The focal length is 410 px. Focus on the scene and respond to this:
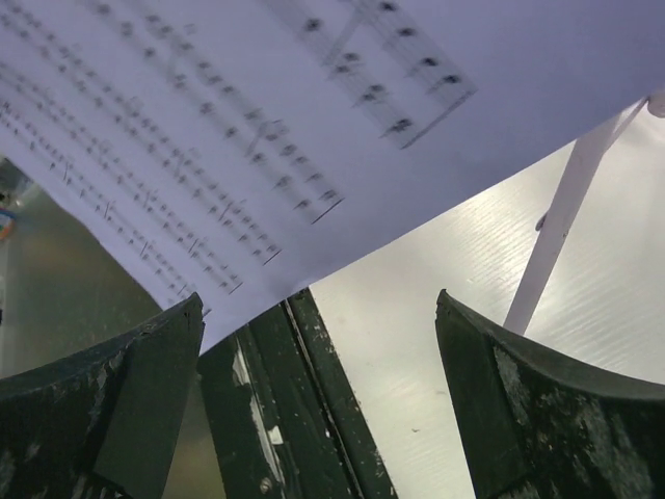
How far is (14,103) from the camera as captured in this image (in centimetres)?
21.0

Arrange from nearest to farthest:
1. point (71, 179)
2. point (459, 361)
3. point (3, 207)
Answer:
point (459, 361), point (71, 179), point (3, 207)

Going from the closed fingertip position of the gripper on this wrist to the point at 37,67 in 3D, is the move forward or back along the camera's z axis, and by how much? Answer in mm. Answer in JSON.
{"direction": "forward", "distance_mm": 29}

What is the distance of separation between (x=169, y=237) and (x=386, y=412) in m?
0.230

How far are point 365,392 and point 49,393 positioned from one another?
1.019 ft

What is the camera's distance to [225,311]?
22.7 cm

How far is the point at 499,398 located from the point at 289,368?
1.079 feet

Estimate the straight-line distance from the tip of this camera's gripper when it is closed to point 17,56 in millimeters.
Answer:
176

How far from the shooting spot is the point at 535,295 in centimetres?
23.8

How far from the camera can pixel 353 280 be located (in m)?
0.398

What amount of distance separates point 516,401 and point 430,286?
28.1cm

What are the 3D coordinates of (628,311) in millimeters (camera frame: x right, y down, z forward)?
(207, 42, 284)

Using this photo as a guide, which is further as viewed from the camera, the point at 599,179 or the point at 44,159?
the point at 599,179

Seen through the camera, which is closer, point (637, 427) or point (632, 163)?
point (637, 427)

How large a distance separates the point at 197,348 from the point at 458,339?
0.289 ft

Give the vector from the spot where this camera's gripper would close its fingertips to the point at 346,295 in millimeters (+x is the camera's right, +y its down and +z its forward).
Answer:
(17, 23, 246)

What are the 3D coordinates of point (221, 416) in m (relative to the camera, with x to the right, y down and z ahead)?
(-0.116, 0.168, 0.414)

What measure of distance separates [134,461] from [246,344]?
342 mm

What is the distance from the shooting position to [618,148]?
0.324 meters

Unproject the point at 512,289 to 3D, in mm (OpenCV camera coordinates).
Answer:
(142, 30, 326)

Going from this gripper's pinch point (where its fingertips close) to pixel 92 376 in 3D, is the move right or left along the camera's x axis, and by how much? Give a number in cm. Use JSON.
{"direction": "left", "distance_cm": 4.3}

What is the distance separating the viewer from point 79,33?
155 millimetres

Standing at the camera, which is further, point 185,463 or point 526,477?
point 185,463

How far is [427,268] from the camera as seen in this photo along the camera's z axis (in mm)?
366

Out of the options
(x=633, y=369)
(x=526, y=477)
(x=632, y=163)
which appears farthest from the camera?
(x=632, y=163)

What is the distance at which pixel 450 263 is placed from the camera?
0.358 meters

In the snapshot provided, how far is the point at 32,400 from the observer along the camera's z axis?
0.213 feet
